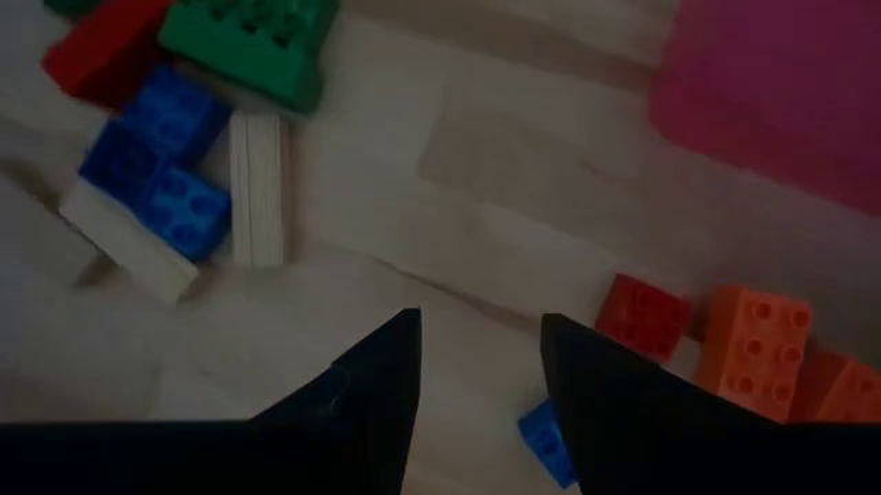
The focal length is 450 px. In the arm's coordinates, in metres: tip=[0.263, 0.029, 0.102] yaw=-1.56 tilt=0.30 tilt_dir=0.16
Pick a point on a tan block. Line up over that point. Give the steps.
Tan block: at (258, 186)
Where the gripper would land: (477, 271)
Gap right in the image ≈ -0.105 m
Gap up in the image ≈ 0.041 m
Image right, in the arm's axes = (cos(yaw), sin(yaw)) = (cos(-1.56), sin(-1.56)) = (0.011, -1.000)
Image up, in the arm's axes = (-sin(yaw), cos(yaw)) = (1.000, 0.011)
Move = gap right × image right + gap up × image up = -0.105 × (0.011, -1.000) + 0.041 × (1.000, 0.011) = (0.040, 0.105) m
Target = tip + move = (0.263, 0.029) + (0.040, 0.105) = (0.303, 0.134) m
Length of the move = √(0.040² + 0.105²) = 0.112 m
Lined up before moving (within 0.02 m)? 0.112 ≥ 0.02, so no
